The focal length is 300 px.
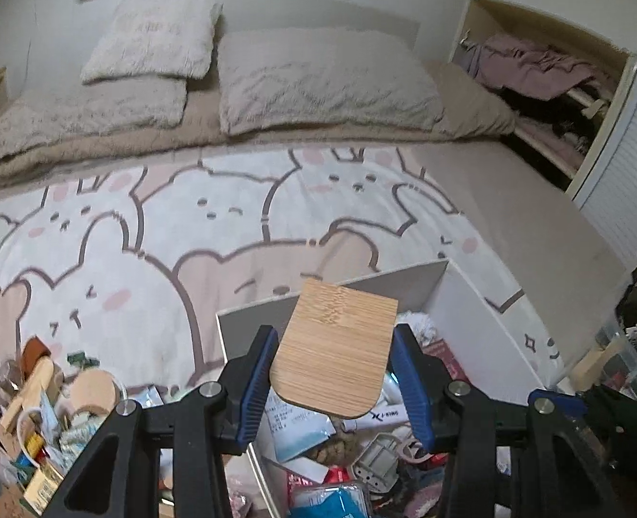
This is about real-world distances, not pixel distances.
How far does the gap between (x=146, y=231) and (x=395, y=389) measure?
436 mm

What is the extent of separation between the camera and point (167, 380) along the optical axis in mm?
288

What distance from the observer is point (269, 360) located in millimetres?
104

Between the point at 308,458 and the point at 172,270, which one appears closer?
the point at 308,458

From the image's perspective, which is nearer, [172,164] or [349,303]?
[349,303]

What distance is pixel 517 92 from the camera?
79.3 centimetres

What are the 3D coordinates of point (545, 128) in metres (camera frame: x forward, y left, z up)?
(0.831, -0.899, 0.525)

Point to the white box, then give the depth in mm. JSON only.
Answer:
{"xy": [431, 281], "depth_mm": 339}

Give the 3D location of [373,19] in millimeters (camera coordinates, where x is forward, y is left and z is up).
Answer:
(860, -201, 937)

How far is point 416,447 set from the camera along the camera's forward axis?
241mm

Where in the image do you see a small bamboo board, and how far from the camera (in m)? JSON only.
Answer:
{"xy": [335, 349], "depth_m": 0.112}

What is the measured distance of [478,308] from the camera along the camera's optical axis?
0.285m

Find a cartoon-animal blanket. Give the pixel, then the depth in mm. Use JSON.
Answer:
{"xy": [167, 236], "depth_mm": 433}

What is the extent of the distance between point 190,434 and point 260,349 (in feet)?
0.145

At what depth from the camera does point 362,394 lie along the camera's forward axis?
0.100 meters

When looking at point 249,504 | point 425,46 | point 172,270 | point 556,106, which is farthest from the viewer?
point 425,46

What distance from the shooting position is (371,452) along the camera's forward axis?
245 mm

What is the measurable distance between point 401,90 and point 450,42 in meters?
0.675

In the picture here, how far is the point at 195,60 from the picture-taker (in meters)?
0.620

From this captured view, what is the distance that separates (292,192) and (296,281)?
0.681 feet
